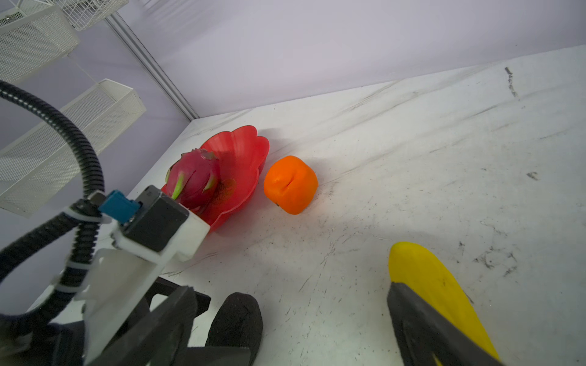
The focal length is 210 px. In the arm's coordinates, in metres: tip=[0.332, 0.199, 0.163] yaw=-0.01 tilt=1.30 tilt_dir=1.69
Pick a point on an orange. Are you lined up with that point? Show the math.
Orange: at (290, 184)
Spot straight below the gripper: (355, 347)
Error right in the image ≈ -0.035 m
Error up in the image ≈ 0.154 m
Image right, in the arm's axes = (cos(yaw), sin(yaw)) = (cos(-0.01), sin(-0.01)) = (1.000, -0.010)
Image up, in the arm's axes = (-sin(yaw), cos(yaw)) = (0.010, 1.000)
Move = error right × image right + error up × image up = -0.035 × (1.000, -0.010) + 0.154 × (0.010, 1.000) = (-0.033, 0.154) m
Target = tip + move = (0.332, 0.199) + (-0.033, 0.154) = (0.299, 0.353) m
Length of the move = √((-0.033)² + 0.154²) = 0.157 m
Lined up (within 0.02 m)? 0.157 ≥ 0.02, so no
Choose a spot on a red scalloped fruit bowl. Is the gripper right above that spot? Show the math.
Red scalloped fruit bowl: at (244, 148)
Spot straight below the gripper: (355, 347)
Error right in the image ≈ -0.152 m
Error up in the image ≈ 0.324 m
Image right, in the arm's axes = (cos(yaw), sin(yaw)) = (cos(-0.01), sin(-0.01)) = (1.000, -0.010)
Image up, in the arm's axes = (-sin(yaw), cos(yaw)) = (0.010, 1.000)
Move = error right × image right + error up × image up = -0.152 × (1.000, -0.010) + 0.324 × (0.010, 1.000) = (-0.149, 0.326) m
Target = tip + move = (0.332, 0.199) + (-0.149, 0.326) = (0.183, 0.525) m
Length of the move = √((-0.149)² + 0.326²) = 0.358 m
Lined up (within 0.02 m)? 0.358 ≥ 0.02, so no
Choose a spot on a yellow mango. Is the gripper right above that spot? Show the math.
Yellow mango: at (428, 278)
Spot straight below the gripper: (355, 347)
Error right in the image ≈ 0.073 m
Error up in the image ≈ 0.028 m
Image right, in the arm's axes = (cos(yaw), sin(yaw)) = (cos(-0.01), sin(-0.01)) = (1.000, -0.010)
Image up, in the arm's axes = (-sin(yaw), cos(yaw)) = (0.010, 1.000)
Move = error right × image right + error up × image up = 0.073 × (1.000, -0.010) + 0.028 × (0.010, 1.000) = (0.073, 0.027) m
Target = tip + move = (0.332, 0.199) + (0.073, 0.027) = (0.405, 0.226) m
Length of the move = √(0.073² + 0.027²) = 0.078 m
Lined up (within 0.02 m)? 0.078 ≥ 0.02, so no
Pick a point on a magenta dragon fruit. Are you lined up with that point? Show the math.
Magenta dragon fruit: at (193, 177)
Spot straight below the gripper: (355, 347)
Error right in the image ≈ -0.214 m
Error up in the image ≈ 0.230 m
Image right, in the arm's axes = (cos(yaw), sin(yaw)) = (cos(-0.01), sin(-0.01)) = (1.000, -0.010)
Image up, in the arm's axes = (-sin(yaw), cos(yaw)) = (0.010, 1.000)
Move = error right × image right + error up × image up = -0.214 × (1.000, -0.010) + 0.230 × (0.010, 1.000) = (-0.212, 0.232) m
Target = tip + move = (0.332, 0.199) + (-0.212, 0.232) = (0.120, 0.431) m
Length of the move = √((-0.212)² + 0.232²) = 0.314 m
Lined up (within 0.02 m)? 0.314 ≥ 0.02, so no
